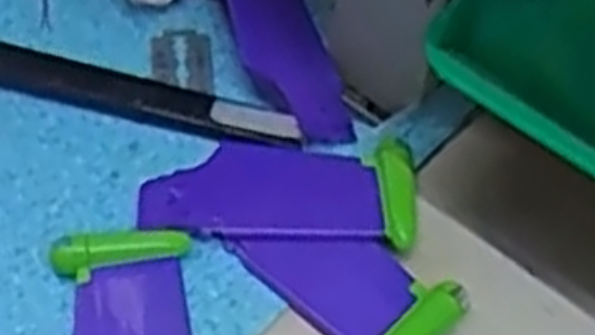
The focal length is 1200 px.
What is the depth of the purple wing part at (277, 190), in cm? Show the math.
Opposite edges: (140, 187), (416, 204)
True size ~ 9.2 cm
Apparent size = sqrt((416 - 140)**2 + (204 - 187)**2) = 277 px
Distance from the camera = focal length * true size / apparent size = 1200 * 9.2 / 277 = 39.9 cm
